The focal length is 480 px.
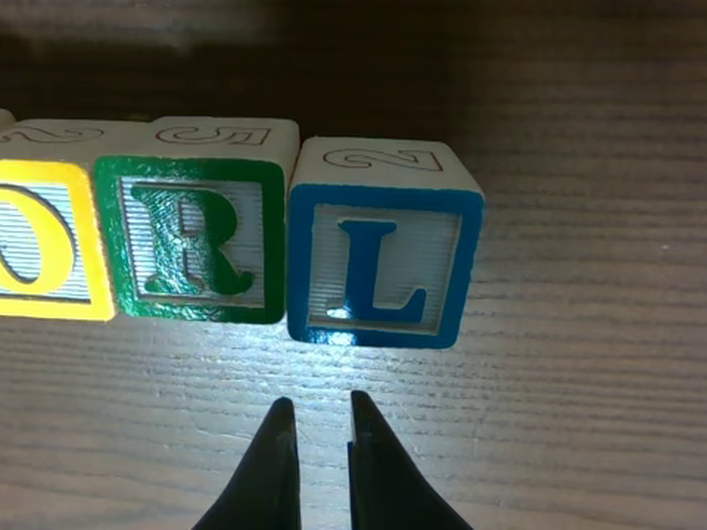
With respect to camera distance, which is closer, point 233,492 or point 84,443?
point 233,492

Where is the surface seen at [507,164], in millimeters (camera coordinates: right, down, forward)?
(31, -21, 101)

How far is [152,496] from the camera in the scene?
148 millimetres

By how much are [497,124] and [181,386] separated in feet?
0.33

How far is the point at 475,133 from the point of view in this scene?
0.10 meters

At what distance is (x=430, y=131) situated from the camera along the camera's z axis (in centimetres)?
9.8

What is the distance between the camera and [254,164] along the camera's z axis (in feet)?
0.23

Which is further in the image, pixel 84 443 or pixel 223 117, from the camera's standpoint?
pixel 84 443

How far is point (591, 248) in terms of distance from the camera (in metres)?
0.11

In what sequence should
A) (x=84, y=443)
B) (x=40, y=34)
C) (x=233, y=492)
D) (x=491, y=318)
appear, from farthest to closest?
(x=84, y=443) → (x=491, y=318) → (x=40, y=34) → (x=233, y=492)

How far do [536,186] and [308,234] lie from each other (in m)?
0.06

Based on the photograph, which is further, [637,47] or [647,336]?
[647,336]

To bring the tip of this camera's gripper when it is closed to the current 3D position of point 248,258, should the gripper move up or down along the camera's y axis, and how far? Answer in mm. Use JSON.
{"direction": "up", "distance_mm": 35}

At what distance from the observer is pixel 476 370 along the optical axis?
12.5 centimetres

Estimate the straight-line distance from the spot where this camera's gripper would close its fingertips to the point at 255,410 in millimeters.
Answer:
42

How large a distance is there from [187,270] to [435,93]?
0.189 feet

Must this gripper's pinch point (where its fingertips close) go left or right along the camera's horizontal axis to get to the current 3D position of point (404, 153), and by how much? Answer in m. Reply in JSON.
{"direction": "right", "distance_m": 0.018}

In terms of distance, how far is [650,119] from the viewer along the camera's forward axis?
0.320ft

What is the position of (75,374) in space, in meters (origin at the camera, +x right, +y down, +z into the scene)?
(-0.077, 0.031, 0.126)

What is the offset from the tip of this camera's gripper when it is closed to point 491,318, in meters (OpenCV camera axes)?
(0.042, -0.022, 0.024)

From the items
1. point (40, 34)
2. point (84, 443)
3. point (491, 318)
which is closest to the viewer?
point (40, 34)

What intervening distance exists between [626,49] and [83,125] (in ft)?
0.34

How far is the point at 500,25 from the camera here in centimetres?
8.9

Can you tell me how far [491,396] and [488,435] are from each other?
14 millimetres

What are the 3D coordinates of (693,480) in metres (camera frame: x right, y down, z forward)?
(0.095, 0.061, 0.143)

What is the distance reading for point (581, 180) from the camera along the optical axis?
0.337ft
